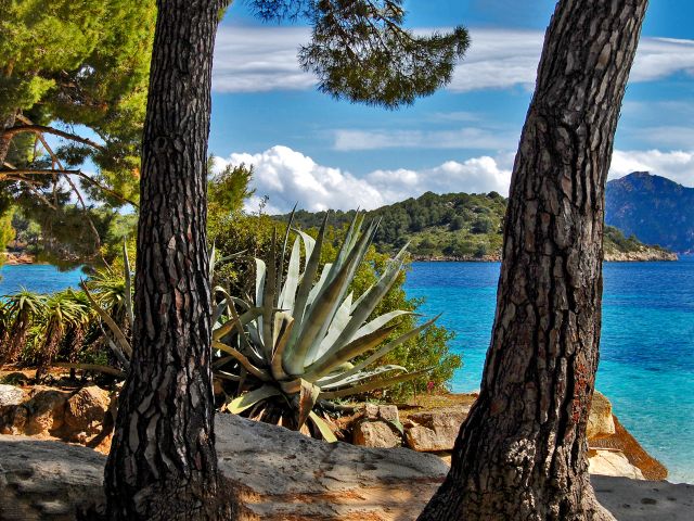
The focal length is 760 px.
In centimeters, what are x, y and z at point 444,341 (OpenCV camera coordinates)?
(111, 93, 871)

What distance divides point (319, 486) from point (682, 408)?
1263 cm

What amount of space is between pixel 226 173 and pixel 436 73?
6398 mm

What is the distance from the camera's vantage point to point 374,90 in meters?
7.73

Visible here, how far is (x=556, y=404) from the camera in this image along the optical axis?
264cm

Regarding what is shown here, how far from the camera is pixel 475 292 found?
41.4m

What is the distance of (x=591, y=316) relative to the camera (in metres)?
2.65

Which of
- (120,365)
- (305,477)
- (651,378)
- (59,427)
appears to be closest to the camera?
(305,477)

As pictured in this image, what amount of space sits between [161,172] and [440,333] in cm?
598

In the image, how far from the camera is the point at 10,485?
2939mm

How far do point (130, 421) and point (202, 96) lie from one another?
130 cm

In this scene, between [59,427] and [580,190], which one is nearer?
[580,190]

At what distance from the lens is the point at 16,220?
1820 centimetres

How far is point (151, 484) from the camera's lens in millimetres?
2848

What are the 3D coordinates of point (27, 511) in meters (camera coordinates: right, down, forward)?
(-1.21, 0.95, 2.88)

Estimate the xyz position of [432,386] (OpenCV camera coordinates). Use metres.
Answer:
(0.93, 1.37, 8.24)

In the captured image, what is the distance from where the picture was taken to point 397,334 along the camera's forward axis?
790cm

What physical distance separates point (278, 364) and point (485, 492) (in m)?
2.71

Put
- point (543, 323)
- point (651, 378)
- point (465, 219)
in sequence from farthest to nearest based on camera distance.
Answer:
1. point (465, 219)
2. point (651, 378)
3. point (543, 323)

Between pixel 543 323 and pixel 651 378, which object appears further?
pixel 651 378

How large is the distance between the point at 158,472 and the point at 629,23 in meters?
2.36

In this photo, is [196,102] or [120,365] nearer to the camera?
[196,102]

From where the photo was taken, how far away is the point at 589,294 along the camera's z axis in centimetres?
264
